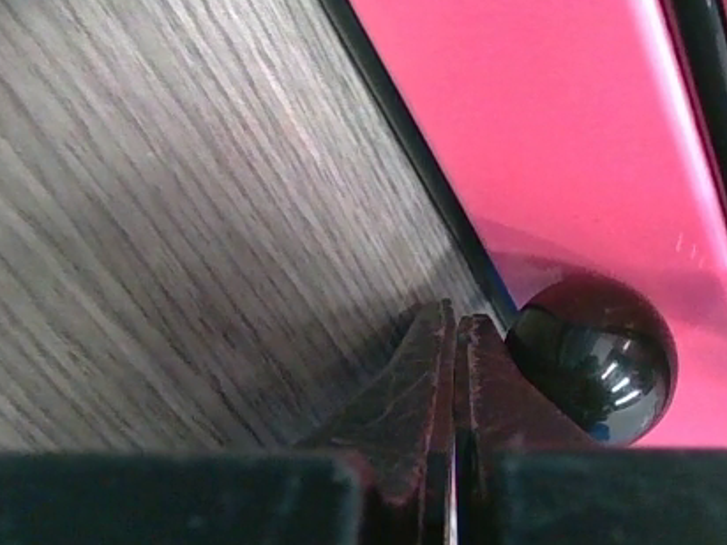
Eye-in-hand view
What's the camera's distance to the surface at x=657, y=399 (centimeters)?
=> Roughly 12.0 cm.
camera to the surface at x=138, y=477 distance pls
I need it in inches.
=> It's roughly 1.4 in from the lens.
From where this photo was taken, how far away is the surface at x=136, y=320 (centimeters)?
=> 11.2 cm from the camera.
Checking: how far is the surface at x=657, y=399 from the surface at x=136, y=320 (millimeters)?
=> approx 81 mm
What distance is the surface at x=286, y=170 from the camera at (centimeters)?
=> I'd estimate 12.6 cm.
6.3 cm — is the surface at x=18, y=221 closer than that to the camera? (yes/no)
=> no
